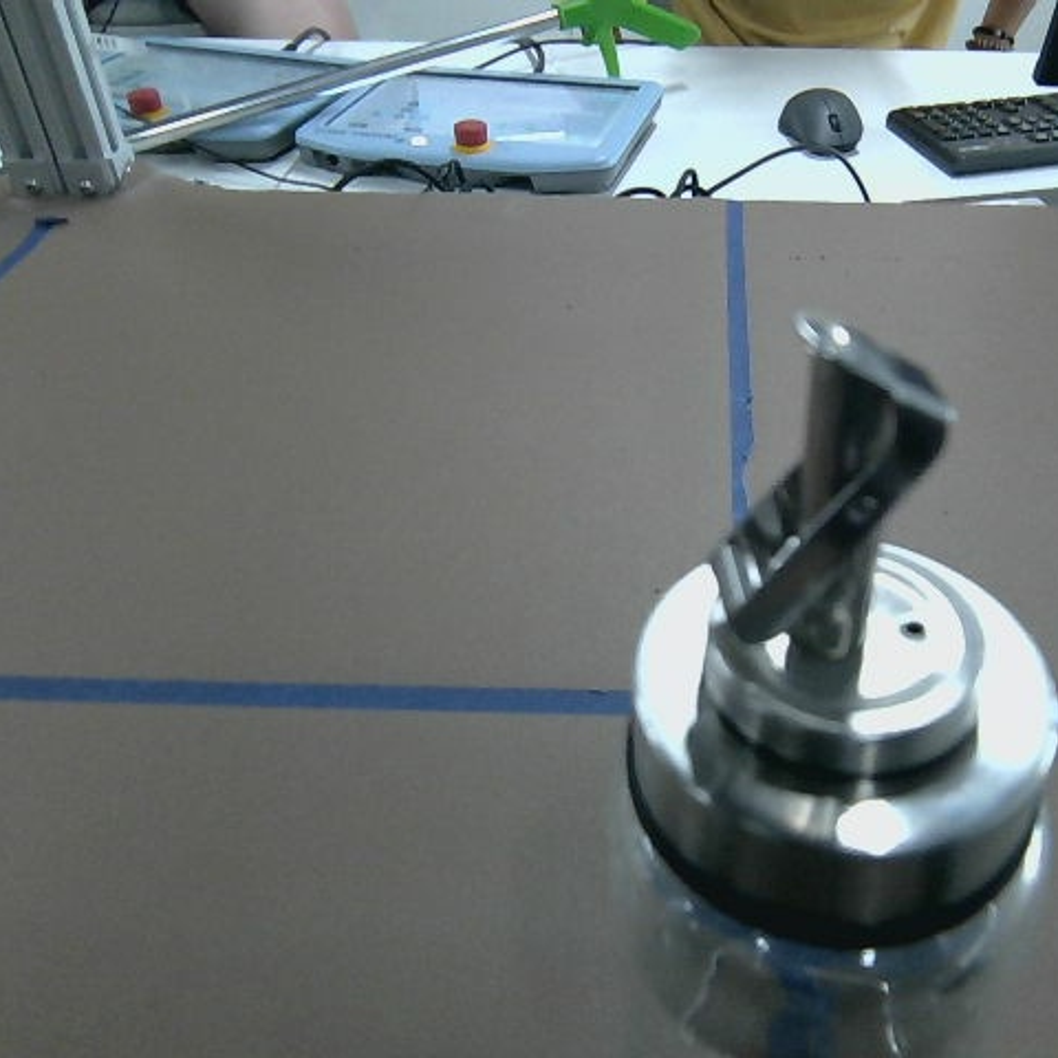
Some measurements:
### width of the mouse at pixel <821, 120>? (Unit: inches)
3.1in

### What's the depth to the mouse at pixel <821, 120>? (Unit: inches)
37.8in

